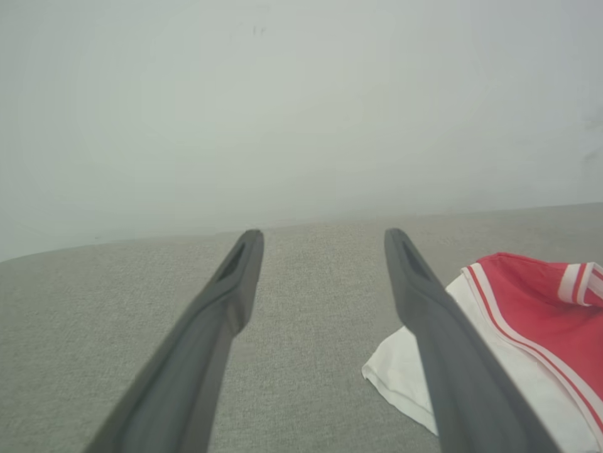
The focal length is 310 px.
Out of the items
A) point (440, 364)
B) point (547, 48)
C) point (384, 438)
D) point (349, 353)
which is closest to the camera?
point (440, 364)

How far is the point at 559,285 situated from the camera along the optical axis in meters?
0.22

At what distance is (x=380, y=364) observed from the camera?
22.7 centimetres

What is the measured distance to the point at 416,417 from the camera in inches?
7.62

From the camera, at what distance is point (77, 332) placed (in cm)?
28.1

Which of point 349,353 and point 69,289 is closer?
point 349,353

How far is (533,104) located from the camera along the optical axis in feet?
1.86

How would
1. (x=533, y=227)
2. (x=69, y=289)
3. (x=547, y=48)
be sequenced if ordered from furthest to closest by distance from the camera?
(x=547, y=48), (x=533, y=227), (x=69, y=289)

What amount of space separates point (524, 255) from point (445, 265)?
106 mm

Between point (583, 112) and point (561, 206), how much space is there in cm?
30.4

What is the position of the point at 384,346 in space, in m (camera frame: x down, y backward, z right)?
(0.095, -0.241, 0.066)

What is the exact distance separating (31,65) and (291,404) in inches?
24.23

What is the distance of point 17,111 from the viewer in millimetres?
512

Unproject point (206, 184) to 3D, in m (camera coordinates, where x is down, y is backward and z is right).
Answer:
(-0.081, -0.595, -0.178)

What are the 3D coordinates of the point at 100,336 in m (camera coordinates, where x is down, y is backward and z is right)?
(0.093, -0.275, -0.170)

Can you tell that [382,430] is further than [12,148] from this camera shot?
No

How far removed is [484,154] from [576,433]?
1.879 feet

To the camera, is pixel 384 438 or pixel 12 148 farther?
pixel 12 148

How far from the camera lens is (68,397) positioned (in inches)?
8.93

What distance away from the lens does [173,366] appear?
0.06 meters

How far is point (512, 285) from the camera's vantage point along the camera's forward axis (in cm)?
24.6

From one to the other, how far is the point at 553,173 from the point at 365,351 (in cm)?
71.4

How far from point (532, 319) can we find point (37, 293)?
0.48 meters
